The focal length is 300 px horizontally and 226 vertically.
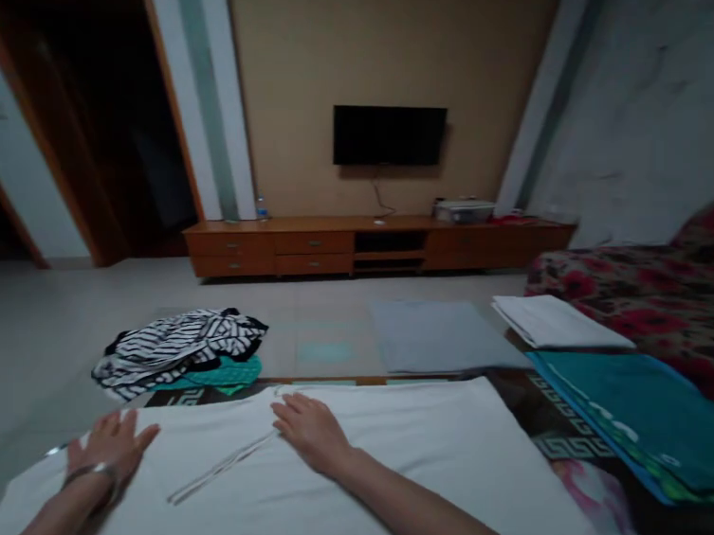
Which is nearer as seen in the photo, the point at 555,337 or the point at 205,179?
the point at 555,337

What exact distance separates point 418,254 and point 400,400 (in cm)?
161.4

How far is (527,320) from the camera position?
0.784 metres

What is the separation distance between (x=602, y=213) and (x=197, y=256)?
2.533m

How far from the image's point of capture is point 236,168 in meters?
1.959

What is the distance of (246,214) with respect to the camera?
2.119 m

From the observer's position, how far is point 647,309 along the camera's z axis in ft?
3.196

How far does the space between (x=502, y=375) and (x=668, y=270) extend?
3.017 ft

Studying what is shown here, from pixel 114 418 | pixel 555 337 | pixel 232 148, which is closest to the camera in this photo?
pixel 114 418

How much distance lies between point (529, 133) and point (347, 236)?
1.584 m

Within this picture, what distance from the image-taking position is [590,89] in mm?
1845

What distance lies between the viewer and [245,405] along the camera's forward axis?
0.471m

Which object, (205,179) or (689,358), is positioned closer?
(689,358)

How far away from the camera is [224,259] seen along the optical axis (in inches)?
73.74

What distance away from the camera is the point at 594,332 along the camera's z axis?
71.4 centimetres

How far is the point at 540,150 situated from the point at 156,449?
8.934 feet

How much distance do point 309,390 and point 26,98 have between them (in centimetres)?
253.4

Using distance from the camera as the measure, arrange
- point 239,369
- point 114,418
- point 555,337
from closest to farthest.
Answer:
point 114,418 → point 239,369 → point 555,337

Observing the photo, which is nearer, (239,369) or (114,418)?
(114,418)

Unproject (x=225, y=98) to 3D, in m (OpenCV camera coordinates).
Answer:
(-0.777, -1.320, 1.758)

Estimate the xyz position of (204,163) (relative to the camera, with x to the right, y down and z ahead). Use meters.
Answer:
(-0.990, -0.893, 1.895)

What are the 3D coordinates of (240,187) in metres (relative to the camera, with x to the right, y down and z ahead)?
(-0.810, -0.727, 2.029)

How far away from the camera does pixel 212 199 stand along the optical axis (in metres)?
2.039
